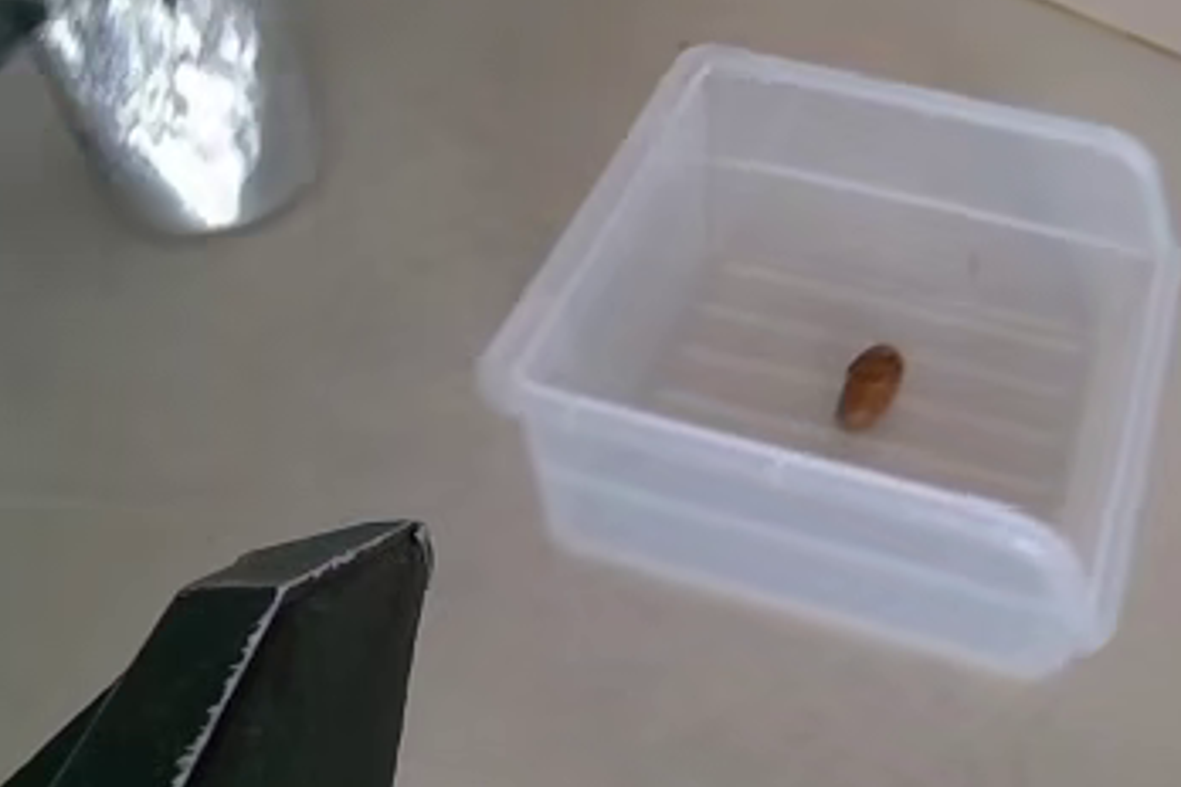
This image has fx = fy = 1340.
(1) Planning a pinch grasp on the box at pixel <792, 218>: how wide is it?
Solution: Looks like 0.120 m.
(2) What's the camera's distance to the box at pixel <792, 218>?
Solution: I'd say 0.299 m.
